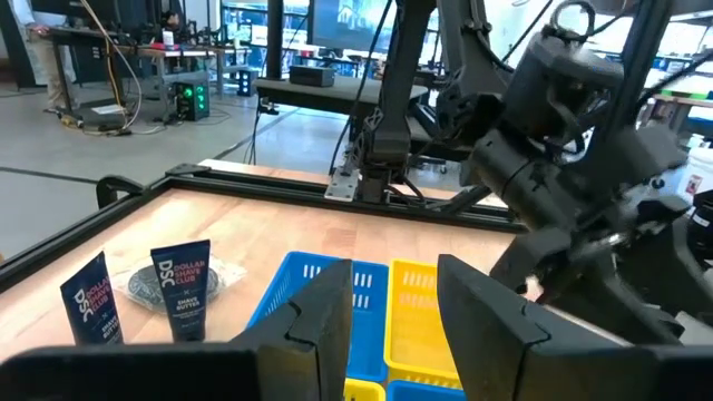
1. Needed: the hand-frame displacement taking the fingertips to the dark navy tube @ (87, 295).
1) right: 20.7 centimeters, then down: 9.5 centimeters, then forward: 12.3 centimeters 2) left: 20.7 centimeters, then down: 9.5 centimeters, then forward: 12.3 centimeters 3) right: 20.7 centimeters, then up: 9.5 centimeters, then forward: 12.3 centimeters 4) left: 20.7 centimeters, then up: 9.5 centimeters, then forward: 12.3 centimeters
2)
